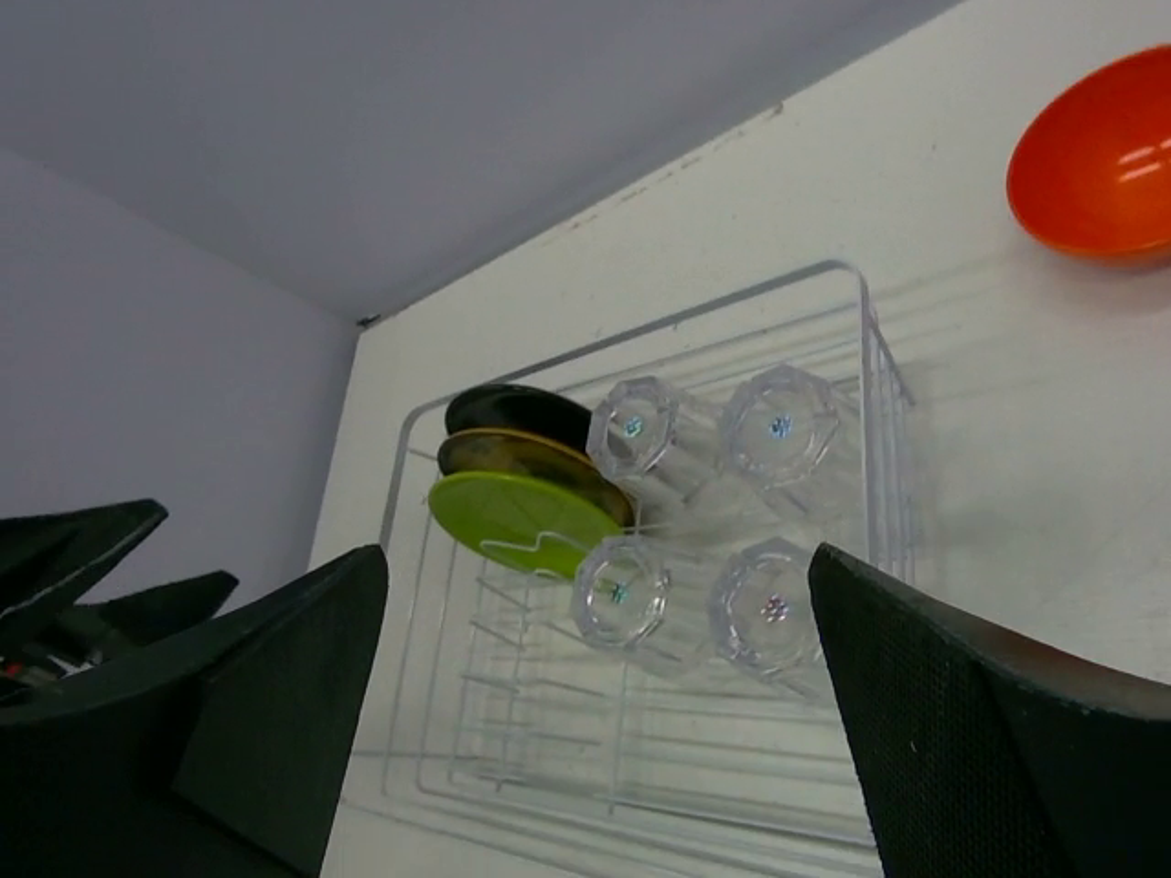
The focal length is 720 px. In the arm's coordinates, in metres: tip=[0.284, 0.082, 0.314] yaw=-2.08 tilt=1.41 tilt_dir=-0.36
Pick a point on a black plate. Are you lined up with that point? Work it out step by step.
Black plate: at (515, 406)
Spot straight below the gripper: (1018, 697)
Gap right in the image ~ -0.223 m
Gap up in the image ~ 0.190 m
Image right, in the arm's axes = (cos(yaw), sin(yaw)) = (cos(-2.08), sin(-2.08)) = (-0.487, -0.873)
Image up, in the arm's axes = (-sin(yaw), cos(yaw)) = (0.873, -0.487)
Move = gap right * image right + gap up * image up = -0.223 * (-0.487, -0.873) + 0.190 * (0.873, -0.487) = (0.274, 0.102) m
Target = tip + move = (0.284, 0.082) + (0.274, 0.102) = (0.558, 0.184) m
Distance to move = sqrt(0.274**2 + 0.102**2) = 0.292 m
Lined up (within 0.02 m)? 0.292 >= 0.02, so no
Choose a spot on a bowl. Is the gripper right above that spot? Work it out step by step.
Bowl: at (1091, 160)
Spot straight below the gripper: (1018, 697)
Gap right in the image ~ 0.108 m
Gap up in the image ~ 0.260 m
Image right, in the arm's axes = (cos(yaw), sin(yaw)) = (cos(-2.08), sin(-2.08)) = (-0.487, -0.873)
Image up, in the arm's axes = (-sin(yaw), cos(yaw)) = (0.873, -0.487)
Move = gap right * image right + gap up * image up = 0.108 * (-0.487, -0.873) + 0.260 * (0.873, -0.487) = (0.174, -0.221) m
Target = tip + move = (0.284, 0.082) + (0.174, -0.221) = (0.458, -0.139) m
Distance to move = sqrt(0.174**2 + (-0.221)**2) = 0.281 m
Lined up (within 0.02 m)? 0.281 >= 0.02, so no
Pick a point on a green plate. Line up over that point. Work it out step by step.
Green plate: at (515, 520)
Spot straight below the gripper: (1018, 697)
Gap right in the image ~ -0.260 m
Gap up in the image ~ 0.131 m
Image right, in the arm's axes = (cos(yaw), sin(yaw)) = (cos(-2.08), sin(-2.08)) = (-0.487, -0.873)
Image up, in the arm's axes = (-sin(yaw), cos(yaw)) = (0.873, -0.487)
Move = gap right * image right + gap up * image up = -0.260 * (-0.487, -0.873) + 0.131 * (0.873, -0.487) = (0.241, 0.163) m
Target = tip + move = (0.284, 0.082) + (0.241, 0.163) = (0.525, 0.245) m
Distance to move = sqrt(0.241**2 + 0.163**2) = 0.291 m
Lined up before the move (within 0.02 m)? 0.291 >= 0.02, so no
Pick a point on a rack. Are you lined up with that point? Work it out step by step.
Rack: at (531, 741)
Spot straight below the gripper: (1018, 697)
Gap right in the image ~ -0.340 m
Gap up in the image ~ 0.000 m
Image right, in the arm's axes = (cos(yaw), sin(yaw)) = (cos(-2.08), sin(-2.08)) = (-0.487, -0.873)
Image up, in the arm's axes = (-sin(yaw), cos(yaw)) = (0.873, -0.487)
Move = gap right * image right + gap up * image up = -0.340 * (-0.487, -0.873) + 0.000 * (0.873, -0.487) = (0.166, 0.297) m
Target = tip + move = (0.284, 0.082) + (0.166, 0.297) = (0.450, 0.379) m
Distance to move = sqrt(0.166**2 + 0.297**2) = 0.340 m
Lined up (within 0.02 m)? 0.340 >= 0.02, so no
